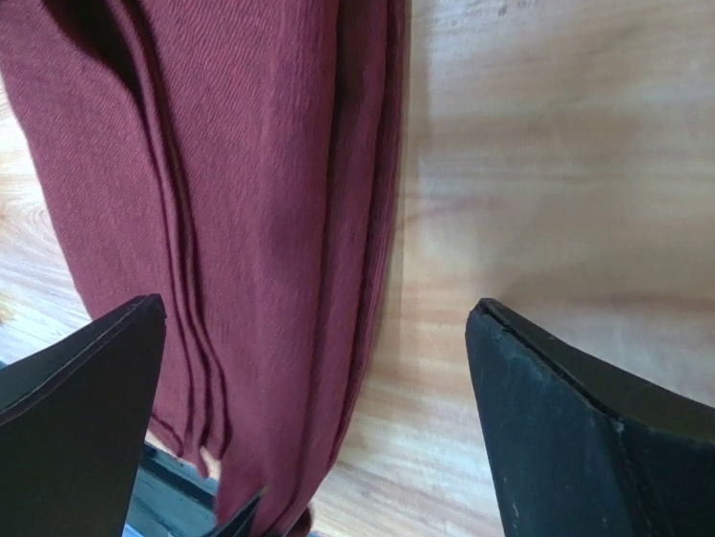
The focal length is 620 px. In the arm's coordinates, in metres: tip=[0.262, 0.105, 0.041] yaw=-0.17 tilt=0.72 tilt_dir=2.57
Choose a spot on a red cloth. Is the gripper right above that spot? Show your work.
Red cloth: at (183, 18)
Going straight down, the gripper lands at: (364, 264)
Error right in the image ≈ -0.061 m
Error up in the image ≈ 0.053 m
Image right, in the arm's axes = (cos(yaw), sin(yaw)) = (cos(-0.17), sin(-0.17)) = (0.986, -0.169)
Image up, in the arm's axes = (-sin(yaw), cos(yaw)) = (0.169, 0.986)
Move = error right × image right + error up × image up = -0.061 × (0.986, -0.169) + 0.053 × (0.169, 0.986) = (-0.051, 0.063) m
Goal = tip + move = (0.262, 0.105) + (-0.051, 0.063) = (0.211, 0.168) m
Length of the move = √((-0.051)² + 0.063²) = 0.081 m
Lined up (within 0.02 m)? 0.081 ≥ 0.02, so no
